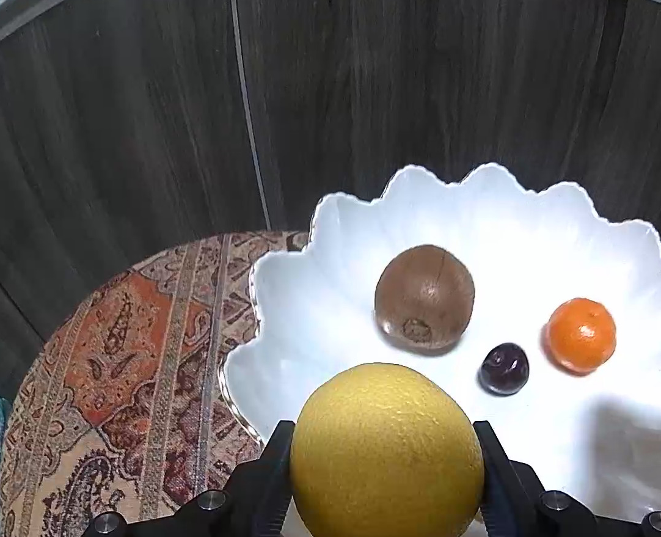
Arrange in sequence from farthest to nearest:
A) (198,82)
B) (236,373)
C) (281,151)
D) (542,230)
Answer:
(281,151) > (198,82) > (542,230) > (236,373)

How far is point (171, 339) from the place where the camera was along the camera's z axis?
24.3 centimetres

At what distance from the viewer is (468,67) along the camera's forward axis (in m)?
0.365

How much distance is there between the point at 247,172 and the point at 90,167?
18.1cm

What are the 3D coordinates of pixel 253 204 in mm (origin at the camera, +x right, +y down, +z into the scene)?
(-91, -76, 429)

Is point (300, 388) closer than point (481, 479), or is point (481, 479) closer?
point (481, 479)

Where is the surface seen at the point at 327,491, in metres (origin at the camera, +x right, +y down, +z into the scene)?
(-0.002, 0.051, 0.076)

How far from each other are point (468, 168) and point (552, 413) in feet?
1.193

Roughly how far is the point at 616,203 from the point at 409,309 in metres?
0.412

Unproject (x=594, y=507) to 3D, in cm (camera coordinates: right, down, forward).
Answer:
(13.3, 11.8, 12.6)

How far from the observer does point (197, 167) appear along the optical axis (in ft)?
1.251

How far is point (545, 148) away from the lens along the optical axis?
457 mm

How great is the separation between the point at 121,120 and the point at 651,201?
60.0 cm

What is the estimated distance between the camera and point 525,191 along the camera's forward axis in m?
0.241

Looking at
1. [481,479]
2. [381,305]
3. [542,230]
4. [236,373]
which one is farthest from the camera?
[542,230]

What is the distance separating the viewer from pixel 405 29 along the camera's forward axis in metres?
0.328

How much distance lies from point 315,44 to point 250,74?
68 mm

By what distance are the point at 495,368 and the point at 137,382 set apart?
221 mm

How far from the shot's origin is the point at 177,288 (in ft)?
0.918

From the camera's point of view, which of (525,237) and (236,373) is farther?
(525,237)

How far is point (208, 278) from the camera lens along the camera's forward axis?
285 mm

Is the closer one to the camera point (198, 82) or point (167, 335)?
point (167, 335)

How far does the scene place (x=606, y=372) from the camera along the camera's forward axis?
182mm
